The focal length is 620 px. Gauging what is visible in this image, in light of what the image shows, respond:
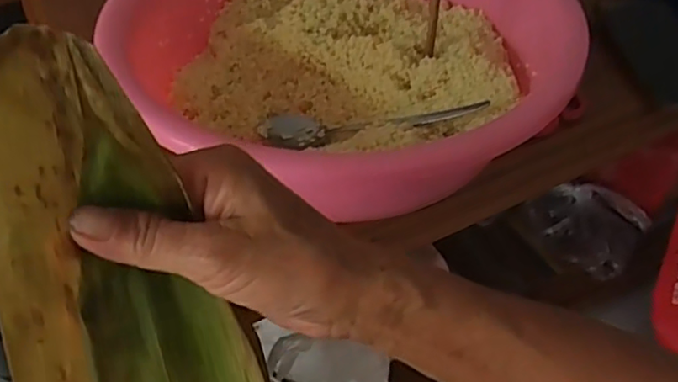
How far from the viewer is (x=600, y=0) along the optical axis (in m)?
0.67

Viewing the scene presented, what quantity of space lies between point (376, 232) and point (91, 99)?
0.28m

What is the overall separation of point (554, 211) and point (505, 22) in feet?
1.50

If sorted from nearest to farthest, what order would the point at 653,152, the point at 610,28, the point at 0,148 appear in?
1. the point at 0,148
2. the point at 610,28
3. the point at 653,152

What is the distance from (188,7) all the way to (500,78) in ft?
0.90

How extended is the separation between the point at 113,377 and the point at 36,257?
58 millimetres

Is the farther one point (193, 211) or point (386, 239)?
point (386, 239)

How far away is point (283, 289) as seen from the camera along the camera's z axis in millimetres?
228

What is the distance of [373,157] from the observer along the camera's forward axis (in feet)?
1.33

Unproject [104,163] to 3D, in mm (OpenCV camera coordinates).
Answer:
(-86, -10, 227)

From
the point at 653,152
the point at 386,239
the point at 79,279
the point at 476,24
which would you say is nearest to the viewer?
the point at 79,279

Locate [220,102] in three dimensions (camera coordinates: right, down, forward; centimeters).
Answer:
(-10.0, -7.5, 52.3)

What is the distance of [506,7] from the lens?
530 millimetres

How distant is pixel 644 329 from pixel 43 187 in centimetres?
87.0

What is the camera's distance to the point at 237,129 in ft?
1.74

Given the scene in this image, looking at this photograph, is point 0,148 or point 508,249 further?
point 508,249

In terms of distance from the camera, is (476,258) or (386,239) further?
(476,258)

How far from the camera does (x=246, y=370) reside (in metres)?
0.26

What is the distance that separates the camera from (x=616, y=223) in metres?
0.87

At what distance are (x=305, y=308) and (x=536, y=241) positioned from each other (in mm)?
753

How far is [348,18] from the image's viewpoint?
545 mm

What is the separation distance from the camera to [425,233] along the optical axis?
0.50 meters

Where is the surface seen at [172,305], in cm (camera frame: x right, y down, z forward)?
(-6.9, 4.7, 25.5)
